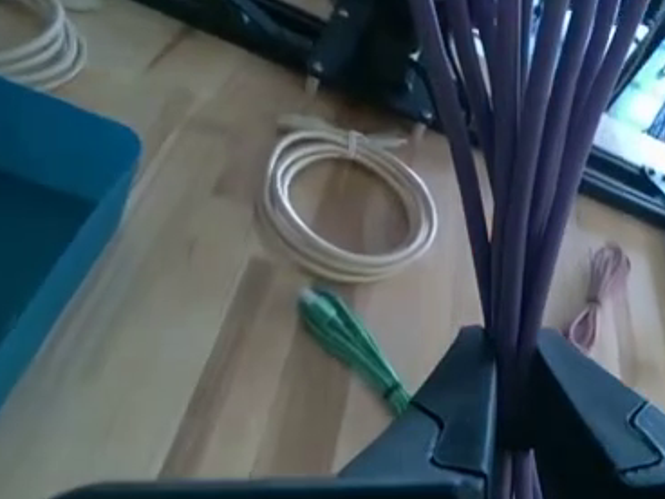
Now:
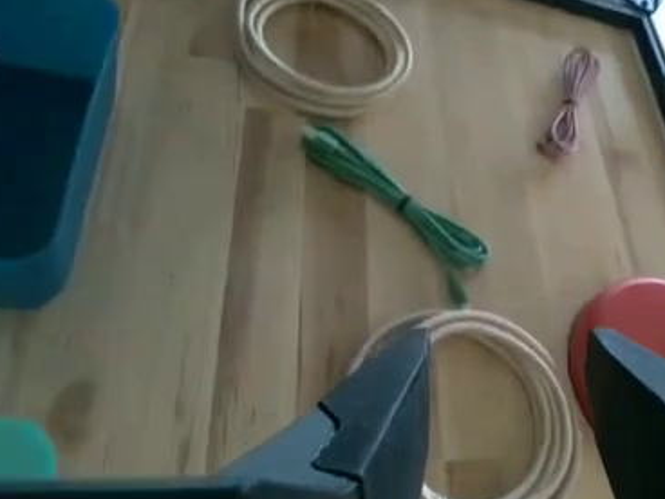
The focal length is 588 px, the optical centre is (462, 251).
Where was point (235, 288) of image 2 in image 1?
[176, 463]
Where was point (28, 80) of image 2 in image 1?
[37, 196]
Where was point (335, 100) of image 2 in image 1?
[343, 265]
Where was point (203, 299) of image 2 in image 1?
[134, 470]
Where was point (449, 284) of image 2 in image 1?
hidden
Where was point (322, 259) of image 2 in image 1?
[284, 442]
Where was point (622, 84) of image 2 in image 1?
[652, 287]
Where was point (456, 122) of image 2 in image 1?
[469, 303]
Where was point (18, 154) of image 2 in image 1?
out of view
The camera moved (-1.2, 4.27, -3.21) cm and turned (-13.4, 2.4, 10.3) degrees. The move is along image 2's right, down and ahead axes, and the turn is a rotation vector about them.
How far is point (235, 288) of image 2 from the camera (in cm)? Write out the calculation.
In image 1: (176, 463)
Lens distortion: small
Corrected for the turn = (176, 463) rotated by (13.4, -2.4, -10.3) degrees = (193, 367)
Shift in y = 367 - 288 = 79 px
Pixels from centre = 367 - 251 = 116 px
Depth = (focal length × move down - pixels from centre × move ahead) / shift = (588 × 4.27 - 116 × (-3.21)) / 79 = (2510.76 - (-372.36)) / 79 = 2883.12 / 79 = 36.5 cm
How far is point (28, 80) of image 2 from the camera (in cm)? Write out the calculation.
In image 1: (37, 196)
Lens distortion: too large to triangulate
Depth by eye ≈ 37.1 cm
